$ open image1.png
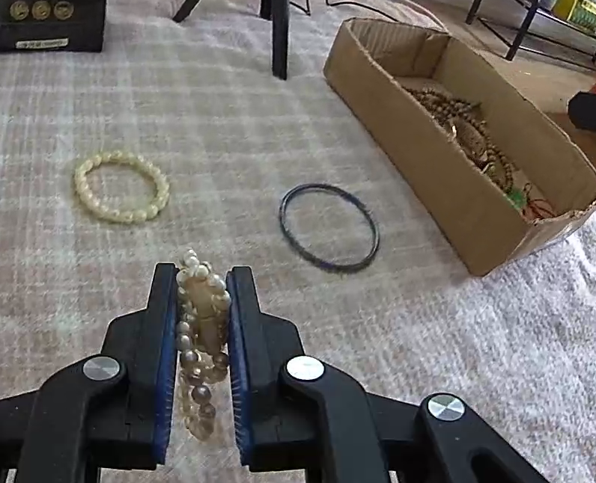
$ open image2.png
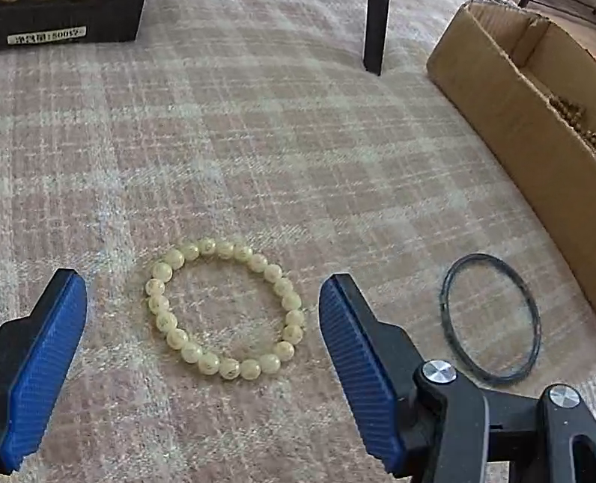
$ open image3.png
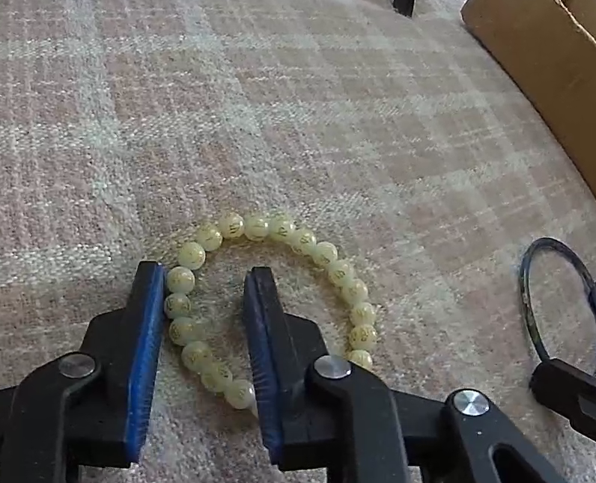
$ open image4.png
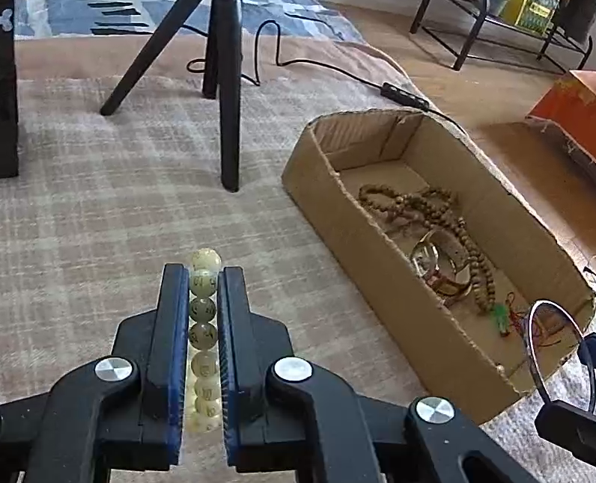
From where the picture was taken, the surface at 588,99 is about 142.1 cm away.
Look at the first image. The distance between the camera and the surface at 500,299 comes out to 31.7 cm.
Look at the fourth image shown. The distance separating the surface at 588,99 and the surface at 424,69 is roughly 67.5 cm.
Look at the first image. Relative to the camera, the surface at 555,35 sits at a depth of 230.0 cm.
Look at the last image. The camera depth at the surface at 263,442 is 7.3 cm.
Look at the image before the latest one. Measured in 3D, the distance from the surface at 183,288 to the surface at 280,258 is 3.1 cm.
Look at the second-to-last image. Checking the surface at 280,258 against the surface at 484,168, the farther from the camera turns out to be the surface at 484,168.
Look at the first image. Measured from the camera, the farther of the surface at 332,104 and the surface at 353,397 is the surface at 332,104.
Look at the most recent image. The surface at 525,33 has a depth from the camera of 197.9 cm.
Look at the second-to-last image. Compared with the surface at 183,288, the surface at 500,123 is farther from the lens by 11.1 cm.
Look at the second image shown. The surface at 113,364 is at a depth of 15.1 cm.
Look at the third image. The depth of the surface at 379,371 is 13.1 cm.
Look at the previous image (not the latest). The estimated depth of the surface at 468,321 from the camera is 15.3 cm.
